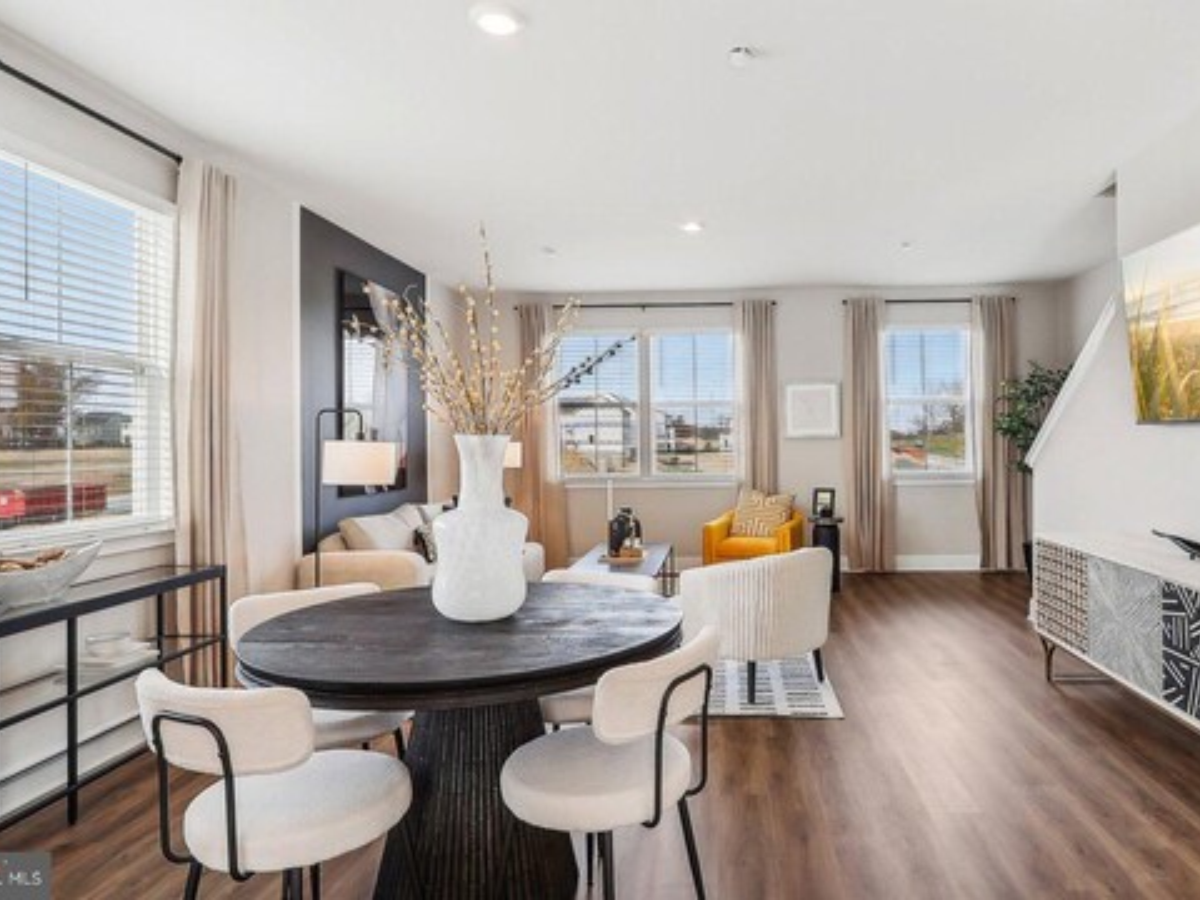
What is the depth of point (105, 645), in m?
2.869
